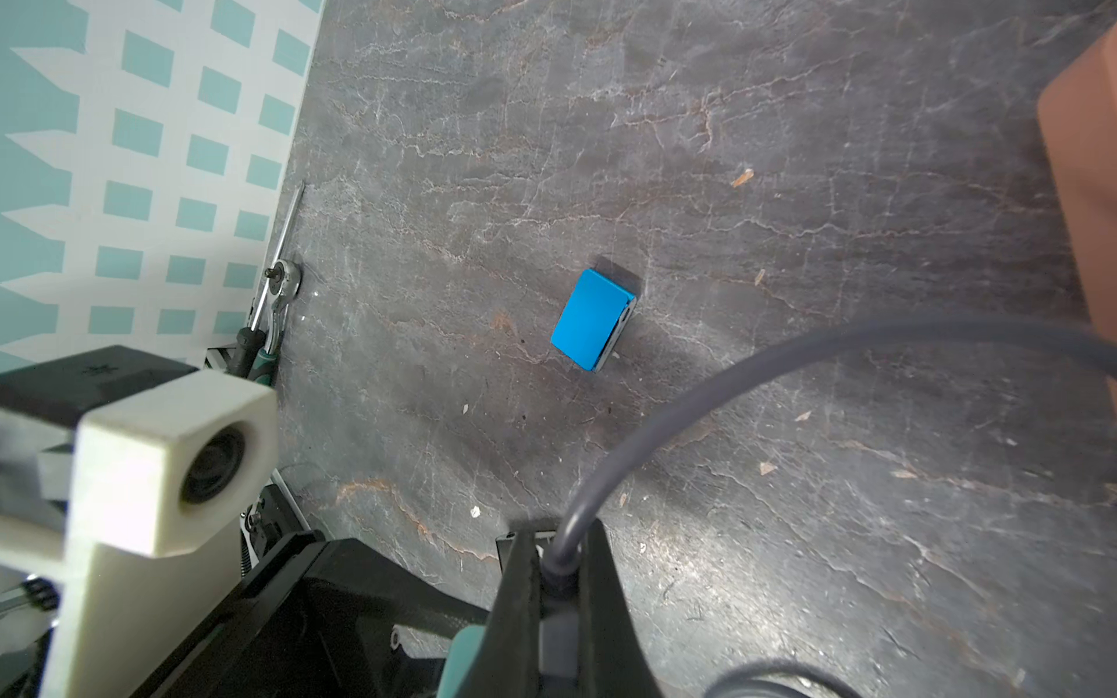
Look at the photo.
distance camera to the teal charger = 187 millimeters
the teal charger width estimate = 30 millimeters
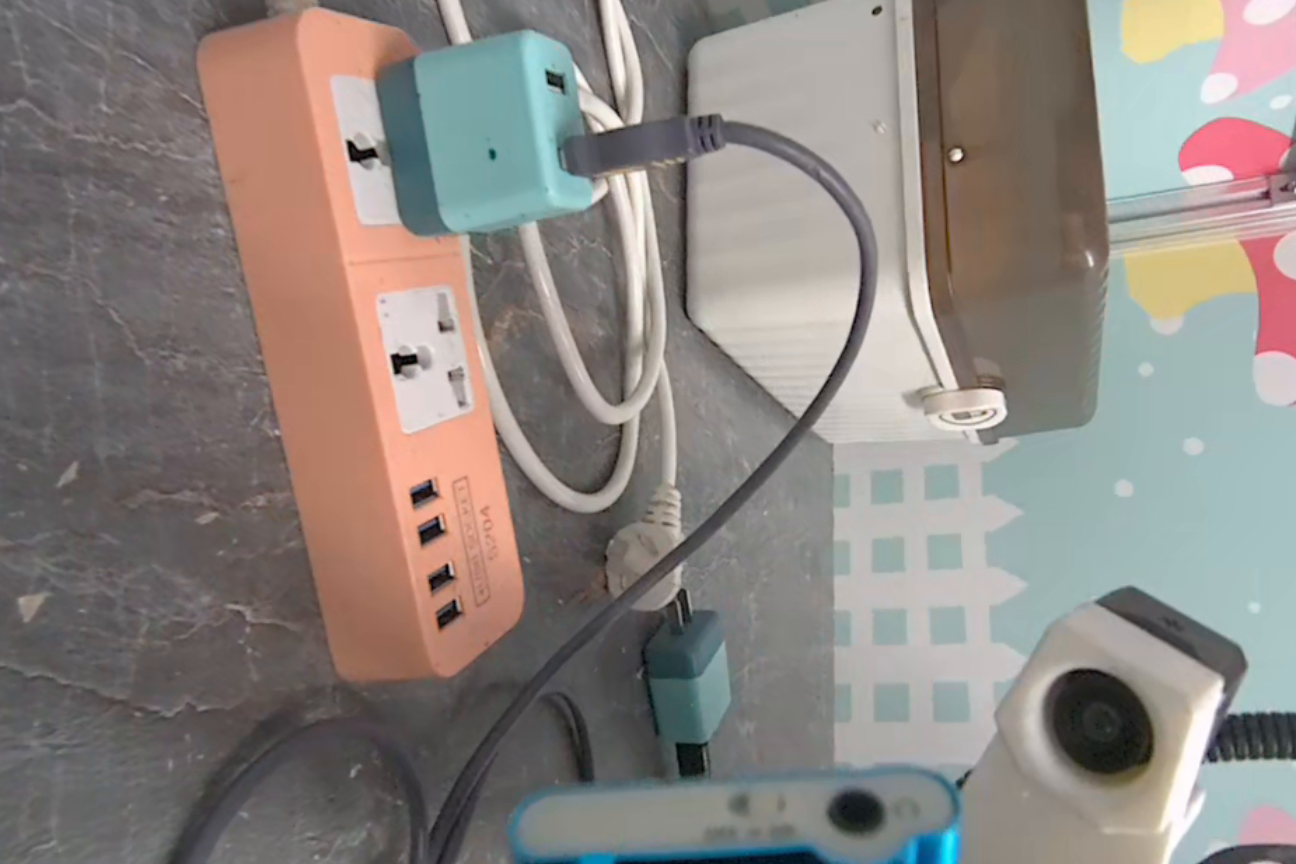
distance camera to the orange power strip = 229 millimeters
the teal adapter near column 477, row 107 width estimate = 49 millimeters
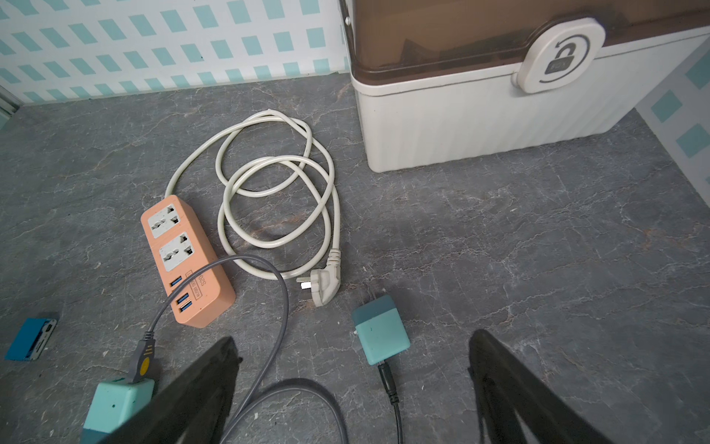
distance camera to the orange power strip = 286 millimeters
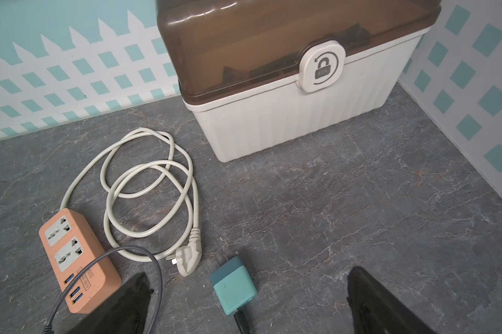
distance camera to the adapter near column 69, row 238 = 298 millimeters
